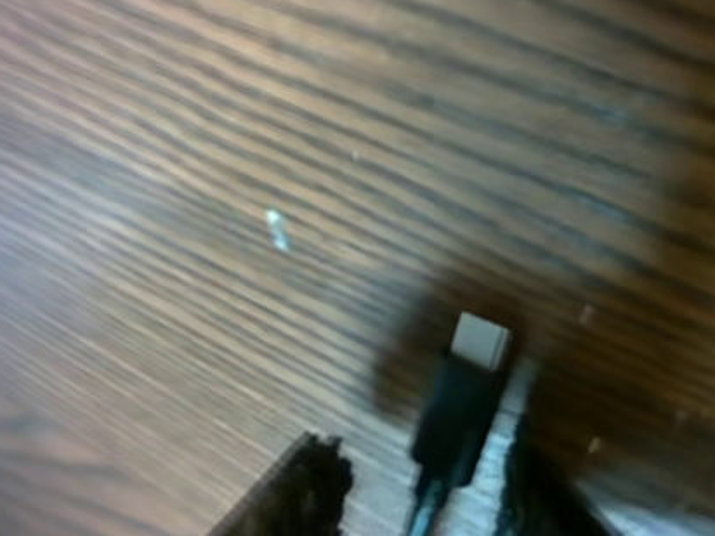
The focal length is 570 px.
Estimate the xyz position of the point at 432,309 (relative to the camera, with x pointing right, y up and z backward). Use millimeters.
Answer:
(13, -7, -93)

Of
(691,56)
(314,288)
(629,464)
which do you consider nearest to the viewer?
(691,56)

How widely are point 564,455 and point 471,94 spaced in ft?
0.19

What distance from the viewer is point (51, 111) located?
0.415ft

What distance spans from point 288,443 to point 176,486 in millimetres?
47

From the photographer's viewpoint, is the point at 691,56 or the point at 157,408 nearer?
the point at 691,56

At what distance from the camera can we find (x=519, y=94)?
7.4 cm

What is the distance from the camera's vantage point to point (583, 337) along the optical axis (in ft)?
0.27

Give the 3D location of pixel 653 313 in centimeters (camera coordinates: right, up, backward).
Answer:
(4.1, -0.6, -7.4)

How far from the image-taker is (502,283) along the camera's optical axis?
0.09 meters

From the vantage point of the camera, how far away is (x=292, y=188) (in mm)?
99

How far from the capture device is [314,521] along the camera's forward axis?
0.08 metres

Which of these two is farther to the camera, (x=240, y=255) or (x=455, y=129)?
(x=240, y=255)

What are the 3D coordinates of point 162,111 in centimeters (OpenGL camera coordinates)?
(-3.6, 2.9, -11.0)

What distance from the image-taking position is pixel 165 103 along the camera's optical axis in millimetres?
108

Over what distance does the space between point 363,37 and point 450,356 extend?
5.1cm

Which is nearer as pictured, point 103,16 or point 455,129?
point 455,129

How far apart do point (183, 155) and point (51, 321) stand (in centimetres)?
7.3

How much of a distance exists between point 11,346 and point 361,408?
0.378ft

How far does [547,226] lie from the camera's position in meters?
0.08

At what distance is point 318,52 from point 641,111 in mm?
49

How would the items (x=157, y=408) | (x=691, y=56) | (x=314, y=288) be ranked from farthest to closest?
(x=157, y=408) > (x=314, y=288) > (x=691, y=56)

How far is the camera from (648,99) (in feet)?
0.22
